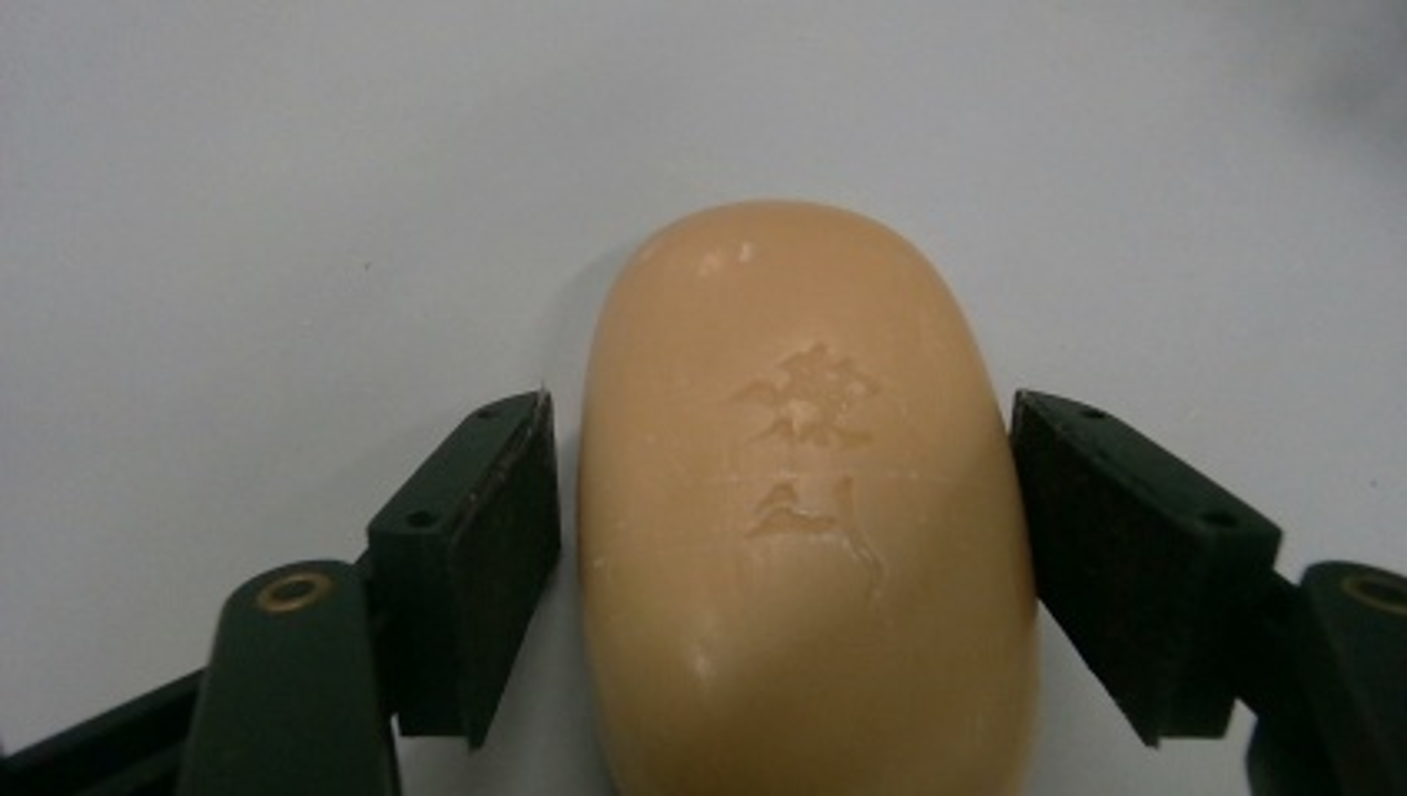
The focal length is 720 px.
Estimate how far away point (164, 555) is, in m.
0.100
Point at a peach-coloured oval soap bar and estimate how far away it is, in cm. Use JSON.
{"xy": [808, 562], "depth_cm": 7.0}
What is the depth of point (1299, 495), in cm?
11.5
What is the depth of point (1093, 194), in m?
0.137
